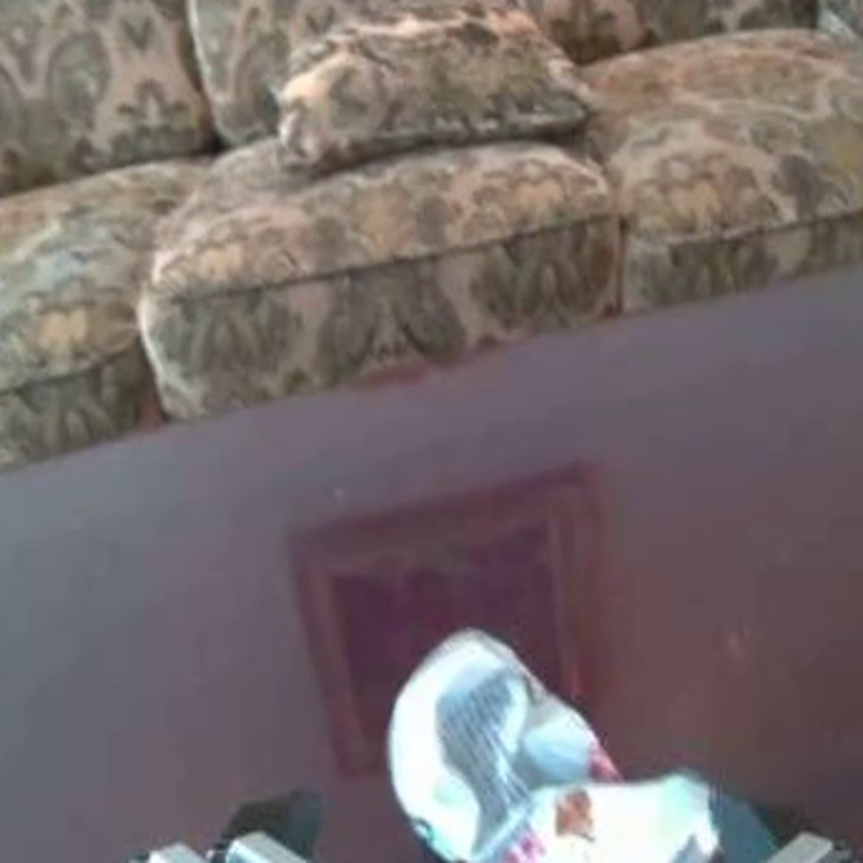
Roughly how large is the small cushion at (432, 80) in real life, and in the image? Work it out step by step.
True span ≈ 38.2 cm
Edges: (280, 104), (567, 59)
Span in pixels = √((567 - 280)² + (104 - 59)²) = 291 px
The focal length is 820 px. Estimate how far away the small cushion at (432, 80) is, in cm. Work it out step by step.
Depth = focal length · true span / span in pixels = 820 · 38.2 / 291 = 107.6 cm
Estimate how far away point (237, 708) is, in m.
0.394
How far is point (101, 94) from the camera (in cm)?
135.4
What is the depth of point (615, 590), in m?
0.412
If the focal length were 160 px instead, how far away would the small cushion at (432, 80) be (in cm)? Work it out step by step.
Depth = focal length · true span / span in pixels = 160 · 38.2 / 291 = 21.0 cm
